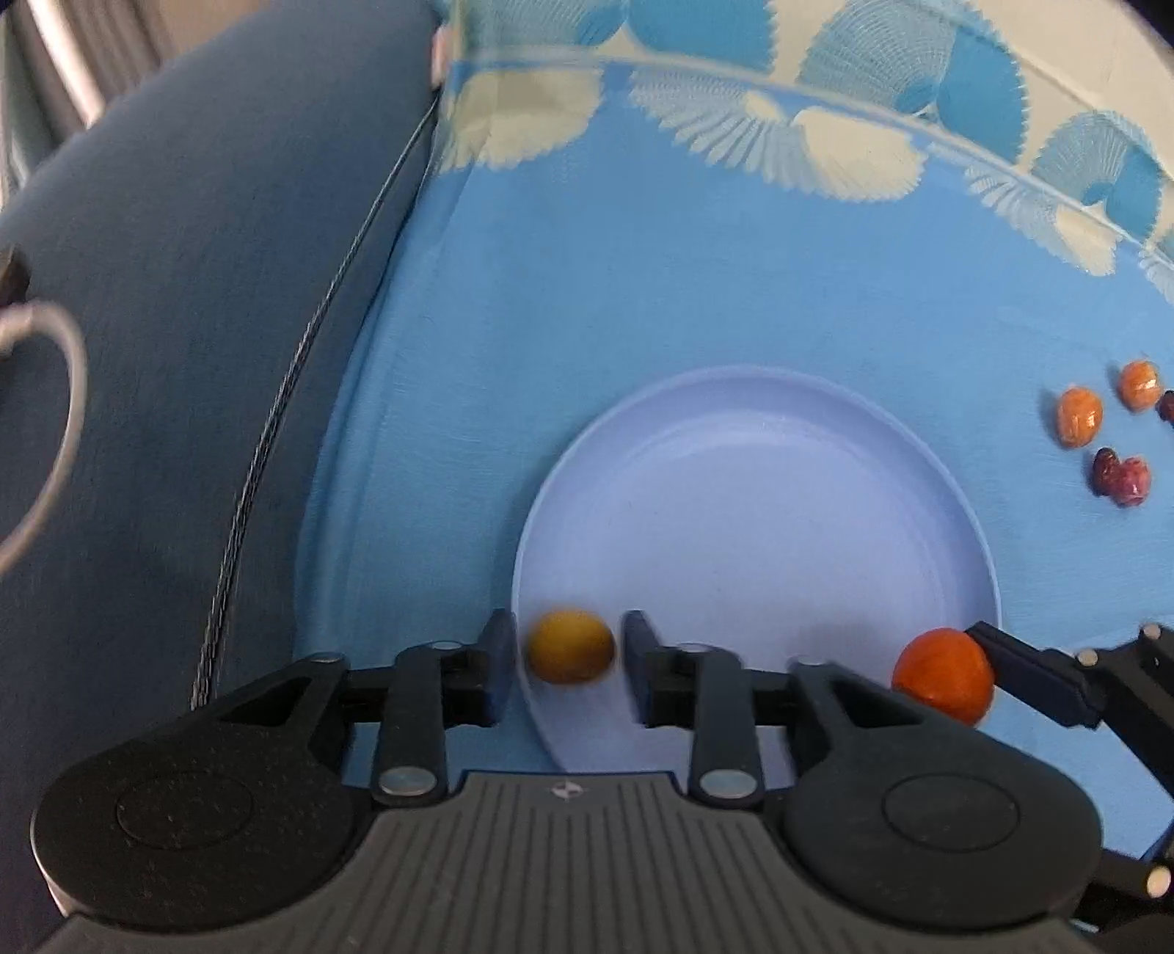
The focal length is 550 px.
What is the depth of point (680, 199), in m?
0.327
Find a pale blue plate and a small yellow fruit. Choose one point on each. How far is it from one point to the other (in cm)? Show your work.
Pale blue plate: pixel (756, 470), depth ≈ 22.3 cm
Small yellow fruit: pixel (571, 646), depth ≈ 15.1 cm
Gap across the image ≈ 9.5 cm
Depth gap = 22.3 − 15.1 = 7.2 cm
Total distance = √(gap across the image² + depth gap²) = √(9.5² + 7.2²) = 11.9 cm
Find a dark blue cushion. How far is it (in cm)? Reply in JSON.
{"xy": [184, 294], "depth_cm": 14.5}
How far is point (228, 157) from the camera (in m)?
0.163
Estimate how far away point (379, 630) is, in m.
0.194
